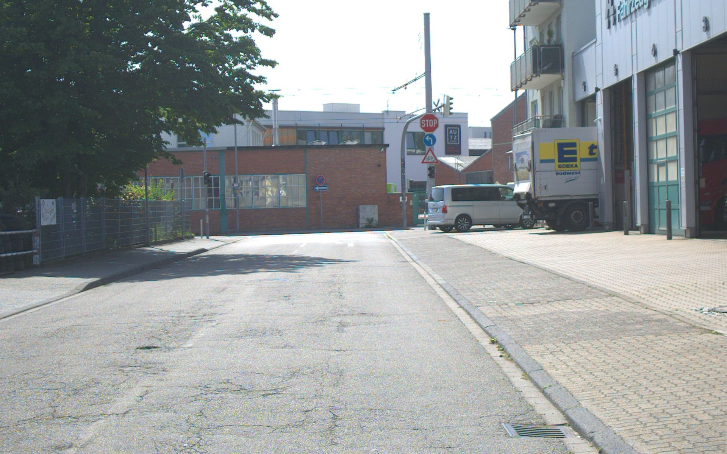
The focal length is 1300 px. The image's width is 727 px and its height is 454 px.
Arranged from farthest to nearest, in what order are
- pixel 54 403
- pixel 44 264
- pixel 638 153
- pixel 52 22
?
1. pixel 638 153
2. pixel 52 22
3. pixel 44 264
4. pixel 54 403

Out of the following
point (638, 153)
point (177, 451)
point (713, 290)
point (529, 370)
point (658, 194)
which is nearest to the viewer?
point (177, 451)

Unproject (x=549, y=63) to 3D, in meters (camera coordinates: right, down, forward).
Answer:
(7.16, -6.25, 49.91)

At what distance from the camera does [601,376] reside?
11021 mm

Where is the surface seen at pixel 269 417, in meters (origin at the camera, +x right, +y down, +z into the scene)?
(-0.68, 1.37, 9.42)

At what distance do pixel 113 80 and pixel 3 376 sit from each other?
80.4ft

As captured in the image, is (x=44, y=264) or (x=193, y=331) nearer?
(x=193, y=331)

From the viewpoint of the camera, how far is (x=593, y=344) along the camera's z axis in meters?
13.2

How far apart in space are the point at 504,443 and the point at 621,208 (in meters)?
36.0

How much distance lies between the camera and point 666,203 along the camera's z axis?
3752 cm

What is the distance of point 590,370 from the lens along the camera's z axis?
11.4 m

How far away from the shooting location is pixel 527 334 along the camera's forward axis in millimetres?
14470

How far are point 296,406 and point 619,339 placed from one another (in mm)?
4631

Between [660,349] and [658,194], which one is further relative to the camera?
[658,194]

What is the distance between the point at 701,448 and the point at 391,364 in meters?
5.01

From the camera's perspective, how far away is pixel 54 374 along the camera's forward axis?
38.9 feet

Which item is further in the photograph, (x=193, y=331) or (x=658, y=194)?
(x=658, y=194)

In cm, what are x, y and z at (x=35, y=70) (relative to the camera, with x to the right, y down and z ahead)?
(-933, -441, 3683)

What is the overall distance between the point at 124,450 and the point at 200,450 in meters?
0.47

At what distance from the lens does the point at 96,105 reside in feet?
118

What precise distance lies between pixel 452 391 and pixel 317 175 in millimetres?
68111

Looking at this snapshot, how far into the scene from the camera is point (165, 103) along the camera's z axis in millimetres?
38004

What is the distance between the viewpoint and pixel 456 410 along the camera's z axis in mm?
9637
